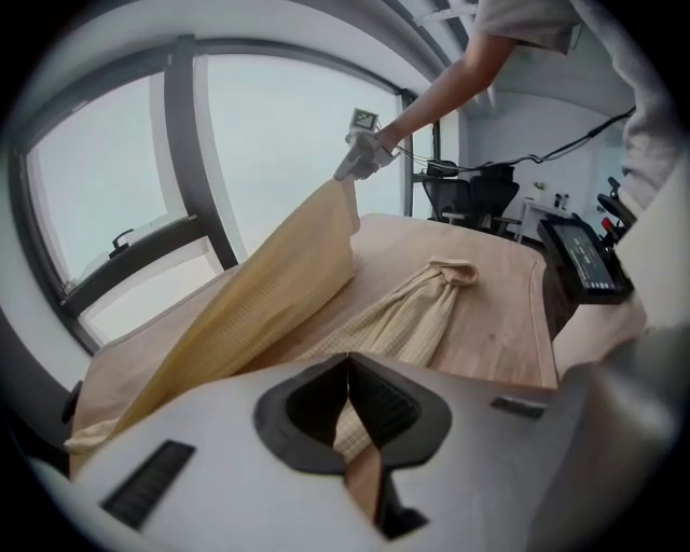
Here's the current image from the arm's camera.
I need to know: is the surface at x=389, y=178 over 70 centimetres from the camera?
yes
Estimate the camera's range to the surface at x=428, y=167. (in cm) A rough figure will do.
124 centimetres or so.
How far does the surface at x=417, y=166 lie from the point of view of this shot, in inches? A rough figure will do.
Around 61 inches.
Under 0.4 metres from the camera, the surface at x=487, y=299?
yes
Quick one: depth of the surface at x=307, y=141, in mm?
774 millimetres or so.
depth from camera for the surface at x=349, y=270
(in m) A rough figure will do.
Roughly 0.35 metres.
